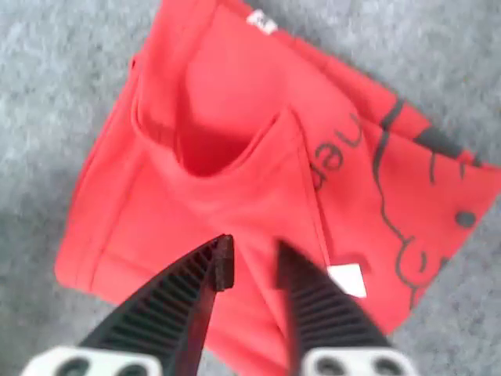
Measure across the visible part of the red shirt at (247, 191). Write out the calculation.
True span ~ 18.1 cm
Opposite edges: (107, 119), (428, 285)
Span in pixels = sqrt((428 - 107)**2 + (285 - 119)**2) = 361 px
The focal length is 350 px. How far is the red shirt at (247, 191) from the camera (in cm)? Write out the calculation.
Distance = focal length * true span / span in pixels = 350 * 18.1 / 361 = 17.5 cm
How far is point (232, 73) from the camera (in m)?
0.161
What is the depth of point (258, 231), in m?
0.166
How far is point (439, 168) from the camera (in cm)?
17.1
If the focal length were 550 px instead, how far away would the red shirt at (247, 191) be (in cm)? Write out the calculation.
Distance = focal length * true span / span in pixels = 550 * 18.1 / 361 = 27.6 cm
